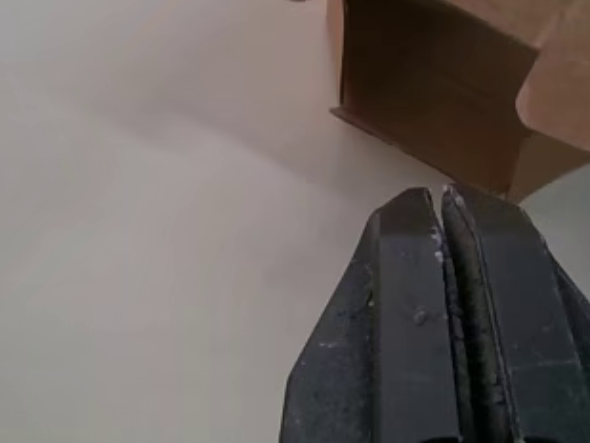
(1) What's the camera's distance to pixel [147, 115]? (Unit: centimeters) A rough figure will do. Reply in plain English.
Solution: 23 centimetres, roughly.
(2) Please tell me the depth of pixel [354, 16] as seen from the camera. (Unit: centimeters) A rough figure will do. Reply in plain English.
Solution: Pixel [354, 16] sits about 24 centimetres away.
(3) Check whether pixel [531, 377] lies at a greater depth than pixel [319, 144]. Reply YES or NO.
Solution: NO
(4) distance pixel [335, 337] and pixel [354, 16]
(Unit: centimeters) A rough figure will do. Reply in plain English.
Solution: They're about 19 centimetres apart.
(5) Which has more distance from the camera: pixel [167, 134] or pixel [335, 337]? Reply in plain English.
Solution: That's pixel [167, 134].
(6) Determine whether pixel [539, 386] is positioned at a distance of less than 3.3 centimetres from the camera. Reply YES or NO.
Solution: NO
